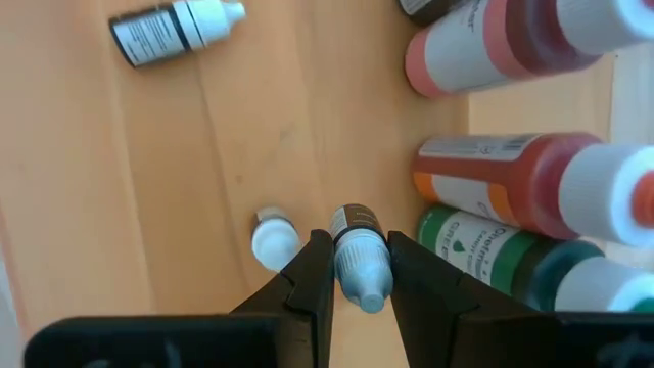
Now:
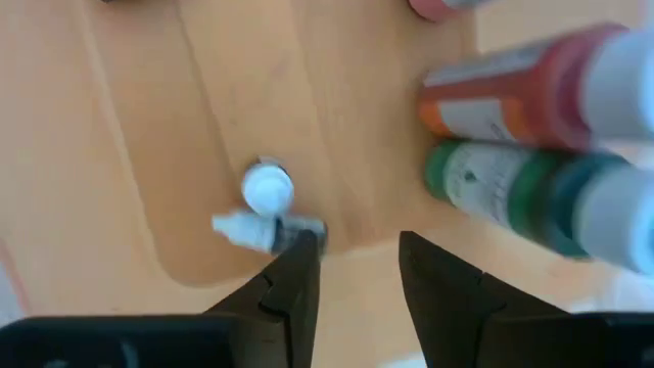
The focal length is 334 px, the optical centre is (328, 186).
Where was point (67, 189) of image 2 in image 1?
[71, 235]
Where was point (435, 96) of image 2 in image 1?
[428, 167]
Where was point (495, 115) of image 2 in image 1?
[482, 195]
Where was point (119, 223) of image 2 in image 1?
[117, 270]
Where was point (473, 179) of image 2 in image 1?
[461, 249]
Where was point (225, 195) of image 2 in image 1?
[224, 247]
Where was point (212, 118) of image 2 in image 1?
[219, 173]
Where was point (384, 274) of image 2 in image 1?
[373, 331]
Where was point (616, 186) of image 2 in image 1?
[590, 274]
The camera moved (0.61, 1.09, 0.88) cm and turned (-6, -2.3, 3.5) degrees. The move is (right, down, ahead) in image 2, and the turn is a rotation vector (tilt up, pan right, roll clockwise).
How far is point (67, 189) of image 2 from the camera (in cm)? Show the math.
Match in image 1: (71, 235)
Lens distortion: small
Corrected for the turn = (71, 235) rotated by (6, 2.3, -3.5) degrees = (97, 213)
Disparity in x = 97 - 67 = 30 px
Pixels from centre = 97 - 328 = -231 px
Depth = (focal length * move right - pixels from centre * move ahead) / disparity = (334 * 0.61 - (-231) * 0.88) / 30 = (203.74 - (-203.28)) / 30 = 407.02 / 30 = 13.6 cm
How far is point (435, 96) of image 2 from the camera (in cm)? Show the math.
Match in image 1: (428, 167)
Lens distortion: small
Corrected for the turn = (428, 167) rotated by (6, 2.3, -3.5) degrees = (442, 124)
Disparity in y = 124 - 96 = 28 px
Pixels from centre = 124 - 186 = -62 px
Depth = (focal length * move down - pixels from centre * move ahead) / disparity = (334 * 1.09 - (-62) * 0.88) / 28 = (364.06 - (-54.56)) / 28 = 418.62 / 28 = 15.0 cm
